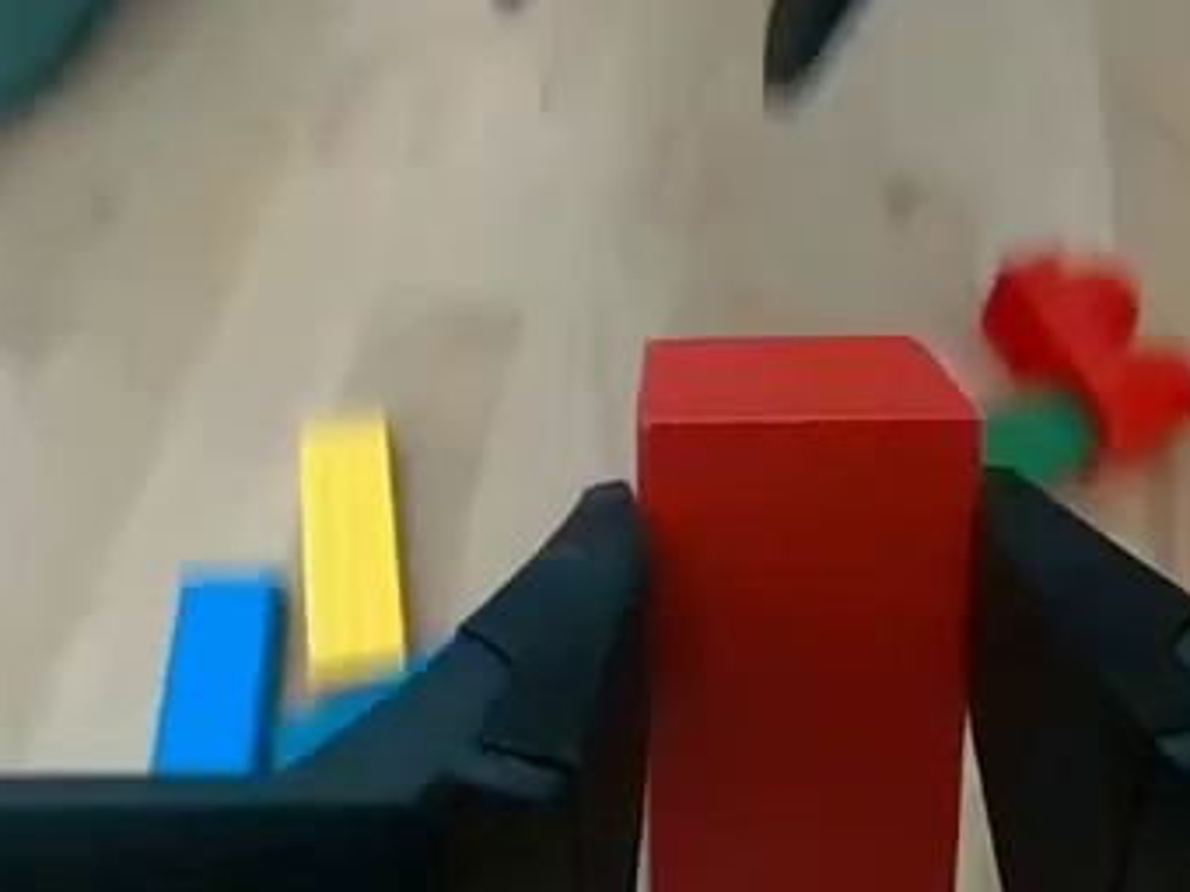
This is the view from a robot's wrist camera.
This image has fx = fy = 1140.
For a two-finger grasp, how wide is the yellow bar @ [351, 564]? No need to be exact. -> 24 mm wide.
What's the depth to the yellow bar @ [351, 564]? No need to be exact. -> That's 292 mm.
